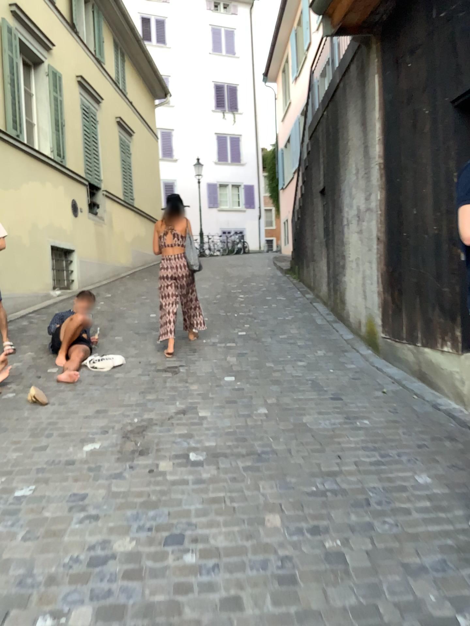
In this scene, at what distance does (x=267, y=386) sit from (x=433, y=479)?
1781mm

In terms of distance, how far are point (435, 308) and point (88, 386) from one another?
9.28 ft

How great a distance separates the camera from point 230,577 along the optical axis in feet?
6.57

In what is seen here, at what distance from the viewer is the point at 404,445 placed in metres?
3.18

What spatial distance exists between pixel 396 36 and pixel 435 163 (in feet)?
4.66

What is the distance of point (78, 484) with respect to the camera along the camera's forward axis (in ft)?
8.91

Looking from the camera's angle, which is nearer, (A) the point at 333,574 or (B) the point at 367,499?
(A) the point at 333,574

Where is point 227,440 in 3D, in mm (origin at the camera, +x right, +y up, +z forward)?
(-39, -836, 3273)

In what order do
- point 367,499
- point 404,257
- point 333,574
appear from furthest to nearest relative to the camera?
point 404,257, point 367,499, point 333,574

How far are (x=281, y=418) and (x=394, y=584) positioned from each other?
1743 mm

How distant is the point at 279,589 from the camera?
193 cm

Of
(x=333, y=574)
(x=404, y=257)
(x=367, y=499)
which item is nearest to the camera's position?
(x=333, y=574)

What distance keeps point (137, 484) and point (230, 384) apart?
1763 mm

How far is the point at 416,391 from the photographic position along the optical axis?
416 cm

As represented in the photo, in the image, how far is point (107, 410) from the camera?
3777mm

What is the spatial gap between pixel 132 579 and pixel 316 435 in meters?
1.65

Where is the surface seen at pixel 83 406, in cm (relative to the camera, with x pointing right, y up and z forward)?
(-111, -73, 387)

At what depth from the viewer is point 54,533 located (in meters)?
2.27

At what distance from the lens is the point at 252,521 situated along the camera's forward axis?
7.80ft

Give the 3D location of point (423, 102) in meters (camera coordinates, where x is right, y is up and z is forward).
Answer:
(1.42, 1.53, 3.94)

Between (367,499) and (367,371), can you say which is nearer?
(367,499)

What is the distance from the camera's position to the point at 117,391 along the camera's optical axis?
13.8ft
